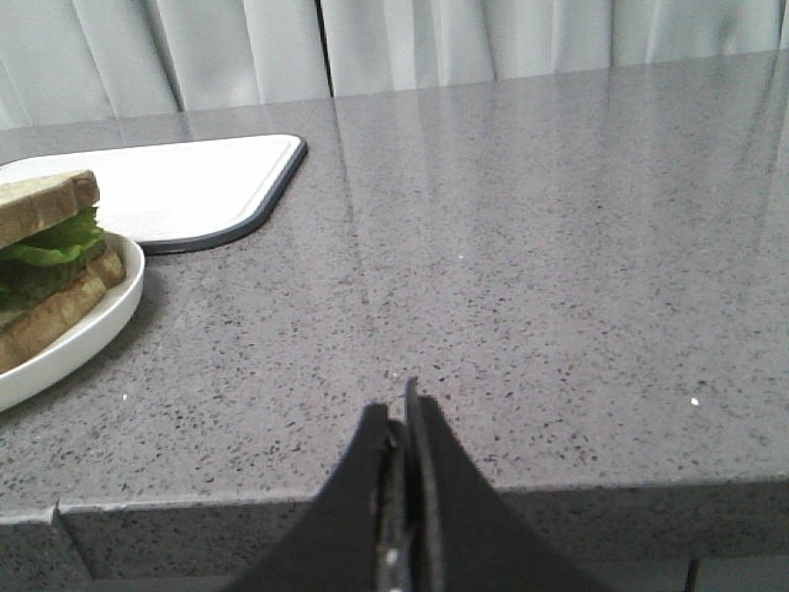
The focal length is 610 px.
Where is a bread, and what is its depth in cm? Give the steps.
Pixel: (28, 333)
Endpoints: (47, 298), (70, 327)
Apparent span = sqrt((70 - 47)^2 + (327 - 298)^2) = 37 px
Real span ≈ 1.8 cm
Depth = focal length * real span / apparent span = 610 * 1.8 / 37 = 29.7 cm
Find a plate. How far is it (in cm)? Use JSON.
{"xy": [102, 323], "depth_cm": 28.4}
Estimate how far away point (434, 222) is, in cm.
38.4
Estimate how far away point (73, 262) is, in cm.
31.2
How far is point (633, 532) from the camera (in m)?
0.198
